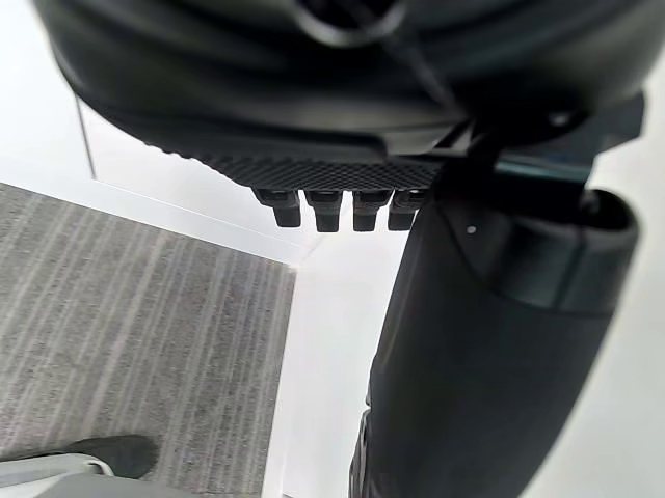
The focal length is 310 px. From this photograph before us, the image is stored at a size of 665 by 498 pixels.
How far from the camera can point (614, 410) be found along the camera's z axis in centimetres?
13.6

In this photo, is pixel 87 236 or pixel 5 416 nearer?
pixel 5 416

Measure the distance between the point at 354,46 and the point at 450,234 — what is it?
0.029m

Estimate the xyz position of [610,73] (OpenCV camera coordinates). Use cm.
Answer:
(3.8, -2.8, 4.3)

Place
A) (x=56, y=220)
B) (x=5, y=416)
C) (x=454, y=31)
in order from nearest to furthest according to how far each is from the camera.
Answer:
(x=454, y=31), (x=5, y=416), (x=56, y=220)

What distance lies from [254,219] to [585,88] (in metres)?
0.578

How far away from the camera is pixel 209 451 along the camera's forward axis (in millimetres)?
511

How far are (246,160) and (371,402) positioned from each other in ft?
0.192

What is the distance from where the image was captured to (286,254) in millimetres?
678

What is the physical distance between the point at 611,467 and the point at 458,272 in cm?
15.6

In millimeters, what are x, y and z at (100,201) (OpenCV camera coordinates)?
(-447, -117, 564)

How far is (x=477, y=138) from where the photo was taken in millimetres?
51

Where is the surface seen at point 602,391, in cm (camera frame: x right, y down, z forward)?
(12.1, 5.9, 14.2)

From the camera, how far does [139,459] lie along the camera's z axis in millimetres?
451

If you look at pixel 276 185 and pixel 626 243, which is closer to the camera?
pixel 626 243

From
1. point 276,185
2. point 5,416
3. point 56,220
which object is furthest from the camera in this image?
point 56,220

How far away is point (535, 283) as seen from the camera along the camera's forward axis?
4.3cm

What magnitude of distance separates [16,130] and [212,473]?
0.599m

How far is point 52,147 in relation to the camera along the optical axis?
1.496ft

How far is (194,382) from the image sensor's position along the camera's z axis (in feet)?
1.775

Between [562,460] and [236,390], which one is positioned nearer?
[562,460]

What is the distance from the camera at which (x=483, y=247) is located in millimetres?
44

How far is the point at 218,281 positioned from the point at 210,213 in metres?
0.142
